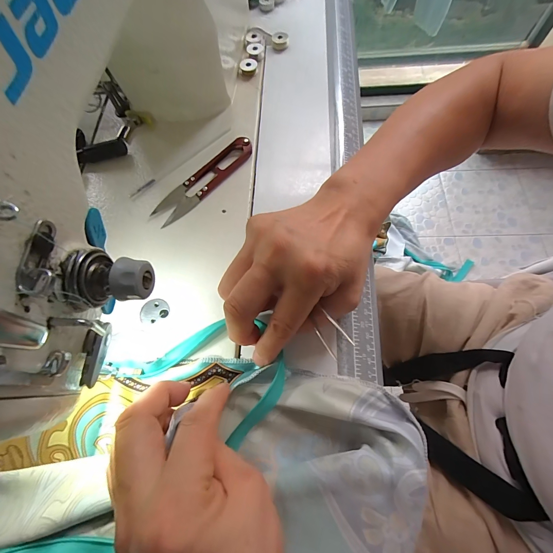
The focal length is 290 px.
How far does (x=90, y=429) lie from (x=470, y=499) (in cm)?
40.2

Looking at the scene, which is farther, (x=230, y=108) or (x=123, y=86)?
(x=230, y=108)

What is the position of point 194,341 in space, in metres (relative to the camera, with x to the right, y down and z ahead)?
(-0.062, 0.049, 0.219)

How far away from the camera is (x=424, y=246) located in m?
1.057

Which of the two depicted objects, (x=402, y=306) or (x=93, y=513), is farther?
(x=402, y=306)

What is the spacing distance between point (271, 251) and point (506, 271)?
3.903ft

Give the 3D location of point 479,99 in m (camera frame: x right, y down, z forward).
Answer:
(0.179, -0.157, 0.254)

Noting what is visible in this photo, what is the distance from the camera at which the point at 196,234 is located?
10.32 inches

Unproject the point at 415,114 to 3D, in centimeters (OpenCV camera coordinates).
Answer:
(12.4, -14.5, 25.7)

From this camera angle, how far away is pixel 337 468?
0.171 metres

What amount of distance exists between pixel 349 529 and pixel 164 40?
36.3 cm

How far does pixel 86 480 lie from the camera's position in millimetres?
186

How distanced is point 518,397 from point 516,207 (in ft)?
3.779

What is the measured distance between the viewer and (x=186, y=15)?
0.699 ft

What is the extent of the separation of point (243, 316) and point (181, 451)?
0.078 metres

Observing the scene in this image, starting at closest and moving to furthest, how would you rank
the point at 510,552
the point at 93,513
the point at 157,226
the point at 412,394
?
the point at 93,513 < the point at 157,226 < the point at 510,552 < the point at 412,394

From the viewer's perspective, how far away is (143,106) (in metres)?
0.298

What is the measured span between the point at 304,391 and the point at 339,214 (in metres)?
0.127

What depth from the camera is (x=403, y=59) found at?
3.889ft

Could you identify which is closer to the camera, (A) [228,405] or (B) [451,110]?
(A) [228,405]

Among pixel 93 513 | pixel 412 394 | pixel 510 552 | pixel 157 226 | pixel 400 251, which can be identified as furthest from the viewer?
pixel 400 251

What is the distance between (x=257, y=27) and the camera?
1.208ft

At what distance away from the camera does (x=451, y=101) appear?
0.843 ft
